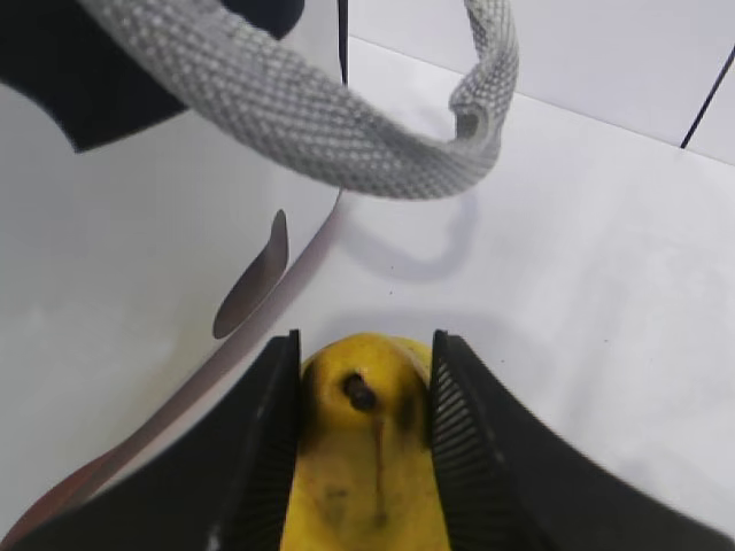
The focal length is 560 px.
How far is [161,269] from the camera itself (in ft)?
0.489

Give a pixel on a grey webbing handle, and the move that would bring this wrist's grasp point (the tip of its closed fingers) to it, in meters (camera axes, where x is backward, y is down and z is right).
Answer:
(299, 126), offset (0.035, -0.045, -0.010)

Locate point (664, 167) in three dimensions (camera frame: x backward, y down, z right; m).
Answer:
(-0.361, -0.056, 0.187)

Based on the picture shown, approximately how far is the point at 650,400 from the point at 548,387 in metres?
0.040

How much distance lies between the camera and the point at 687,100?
36.6cm

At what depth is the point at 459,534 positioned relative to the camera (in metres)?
0.095

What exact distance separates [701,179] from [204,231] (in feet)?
1.052

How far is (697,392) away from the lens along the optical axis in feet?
0.746

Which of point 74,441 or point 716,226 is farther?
point 716,226

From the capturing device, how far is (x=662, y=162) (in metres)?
0.366

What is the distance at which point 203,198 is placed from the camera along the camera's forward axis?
0.152 m

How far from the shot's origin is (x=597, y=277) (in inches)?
10.84

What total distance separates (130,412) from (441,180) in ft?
0.422

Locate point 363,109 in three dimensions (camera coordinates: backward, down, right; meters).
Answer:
(-0.089, -0.023, -0.001)

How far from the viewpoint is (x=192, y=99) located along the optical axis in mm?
82

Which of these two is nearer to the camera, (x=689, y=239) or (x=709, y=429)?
(x=709, y=429)

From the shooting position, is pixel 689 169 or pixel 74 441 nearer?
pixel 74 441

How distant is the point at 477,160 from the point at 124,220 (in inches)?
3.18
